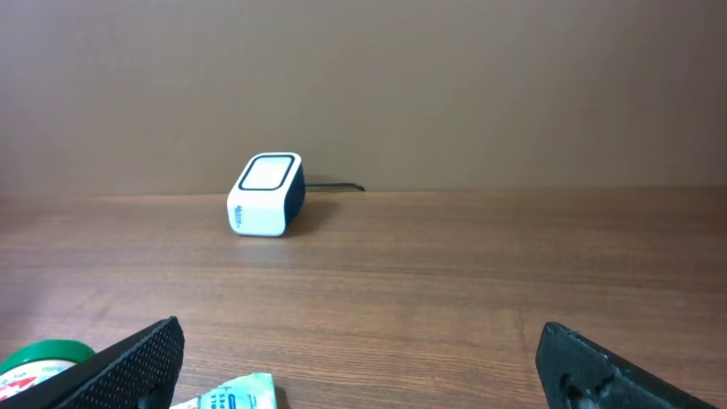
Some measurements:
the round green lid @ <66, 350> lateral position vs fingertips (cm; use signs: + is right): -22.1
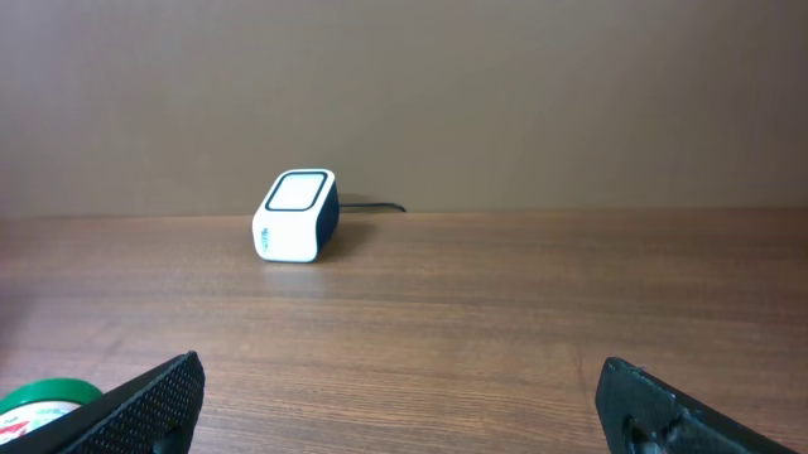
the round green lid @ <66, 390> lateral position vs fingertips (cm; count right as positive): -22.5
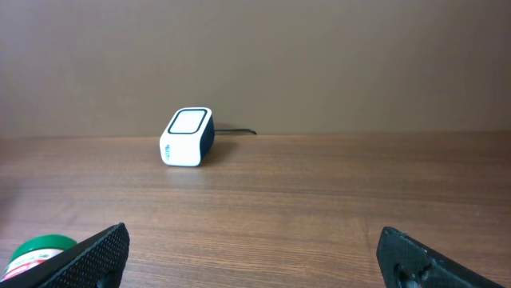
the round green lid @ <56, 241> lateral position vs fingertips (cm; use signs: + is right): -21.8
